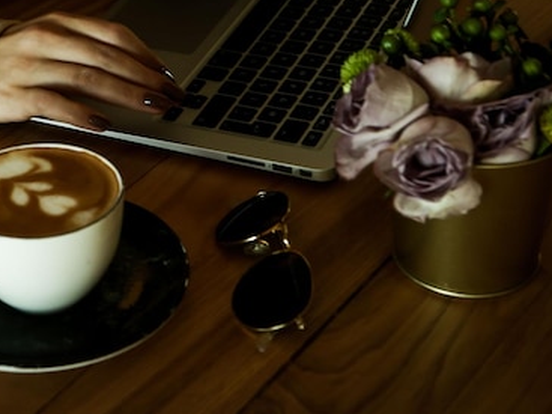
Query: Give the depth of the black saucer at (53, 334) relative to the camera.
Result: 104 cm
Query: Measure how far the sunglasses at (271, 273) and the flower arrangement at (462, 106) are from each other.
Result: 16 cm
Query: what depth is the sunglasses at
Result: 107 cm
